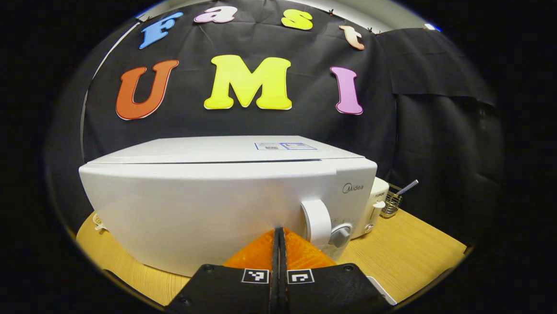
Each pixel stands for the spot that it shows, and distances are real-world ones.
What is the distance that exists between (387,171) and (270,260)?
0.942m

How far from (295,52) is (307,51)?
2.60 inches

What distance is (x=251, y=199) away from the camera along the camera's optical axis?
11.9 centimetres

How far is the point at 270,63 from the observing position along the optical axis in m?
0.533

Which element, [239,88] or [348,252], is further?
[239,88]

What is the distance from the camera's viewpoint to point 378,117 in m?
0.679

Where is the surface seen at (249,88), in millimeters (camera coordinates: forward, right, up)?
(530, -111, 298)

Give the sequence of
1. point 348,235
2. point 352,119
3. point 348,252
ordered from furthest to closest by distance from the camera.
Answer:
point 352,119 > point 348,252 > point 348,235

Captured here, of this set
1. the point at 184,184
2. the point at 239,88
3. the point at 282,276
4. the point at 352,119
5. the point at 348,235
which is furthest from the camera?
the point at 352,119

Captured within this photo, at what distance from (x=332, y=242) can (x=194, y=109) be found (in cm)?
58.3

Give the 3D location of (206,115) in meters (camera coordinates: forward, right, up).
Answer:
(0.492, -0.261, 0.173)

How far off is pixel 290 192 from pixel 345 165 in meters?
0.062

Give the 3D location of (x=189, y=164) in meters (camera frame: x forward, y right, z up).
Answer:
(0.115, -0.076, -0.007)

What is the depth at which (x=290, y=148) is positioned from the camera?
7.84 inches

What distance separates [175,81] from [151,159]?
20.58 inches

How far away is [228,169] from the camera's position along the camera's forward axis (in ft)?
0.376

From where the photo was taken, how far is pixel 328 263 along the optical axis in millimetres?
74

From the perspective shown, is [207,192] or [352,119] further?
[352,119]

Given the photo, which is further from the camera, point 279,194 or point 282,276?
point 279,194

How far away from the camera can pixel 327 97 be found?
602mm

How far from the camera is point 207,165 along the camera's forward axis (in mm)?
117

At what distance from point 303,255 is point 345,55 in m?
0.938

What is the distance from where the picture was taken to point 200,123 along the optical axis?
49.0 centimetres
